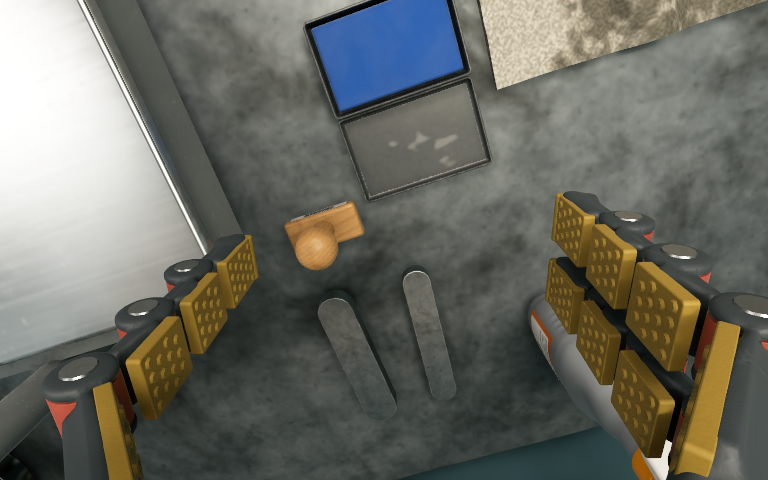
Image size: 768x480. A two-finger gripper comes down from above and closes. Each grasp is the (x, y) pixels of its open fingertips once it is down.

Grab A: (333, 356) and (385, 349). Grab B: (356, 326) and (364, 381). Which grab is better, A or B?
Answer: A

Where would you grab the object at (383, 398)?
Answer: [[333, 362], [386, 344]]

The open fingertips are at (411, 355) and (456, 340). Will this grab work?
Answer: Yes

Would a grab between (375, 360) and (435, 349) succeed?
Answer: No

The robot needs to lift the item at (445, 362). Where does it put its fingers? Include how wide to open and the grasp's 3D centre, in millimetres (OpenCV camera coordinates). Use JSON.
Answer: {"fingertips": [[405, 337], [453, 326]], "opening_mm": 47, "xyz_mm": [43, 87, 426]}

